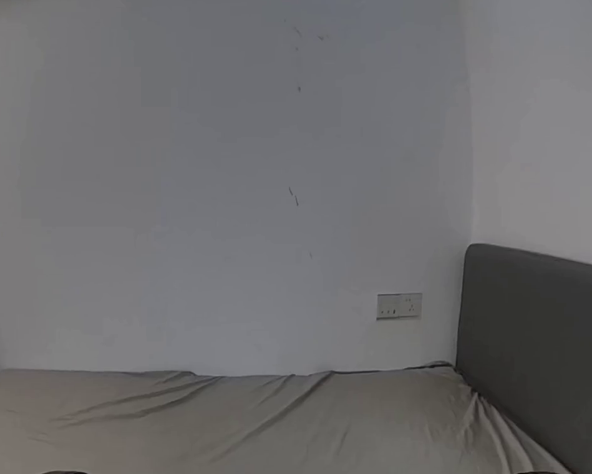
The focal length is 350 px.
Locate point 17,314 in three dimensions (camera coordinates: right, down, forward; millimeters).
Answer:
(-1172, 263, 1172)

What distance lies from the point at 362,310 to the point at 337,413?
40.5 centimetres

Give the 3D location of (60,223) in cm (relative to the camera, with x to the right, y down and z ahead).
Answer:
(-88.4, -8.7, 116.0)

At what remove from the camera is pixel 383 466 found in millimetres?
710

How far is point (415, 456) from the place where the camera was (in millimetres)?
738

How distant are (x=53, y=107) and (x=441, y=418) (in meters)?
1.743

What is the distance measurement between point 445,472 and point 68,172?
5.030 ft

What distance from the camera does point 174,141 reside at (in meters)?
1.170

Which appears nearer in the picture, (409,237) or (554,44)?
(554,44)

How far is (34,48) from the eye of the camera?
109.6cm

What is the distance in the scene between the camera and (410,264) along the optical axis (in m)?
1.246

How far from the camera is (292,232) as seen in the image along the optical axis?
1.216m

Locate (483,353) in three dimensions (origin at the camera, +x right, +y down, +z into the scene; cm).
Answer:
(64.4, 37.1, 105.2)

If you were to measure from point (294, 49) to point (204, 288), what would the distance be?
0.903m

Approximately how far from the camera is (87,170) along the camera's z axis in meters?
1.155

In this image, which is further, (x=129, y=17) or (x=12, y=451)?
(x=129, y=17)

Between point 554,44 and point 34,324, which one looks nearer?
point 554,44

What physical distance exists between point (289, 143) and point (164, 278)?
635 mm

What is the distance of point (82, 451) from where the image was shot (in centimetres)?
71.4

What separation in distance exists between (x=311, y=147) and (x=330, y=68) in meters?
0.301

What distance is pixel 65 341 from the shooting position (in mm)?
1195
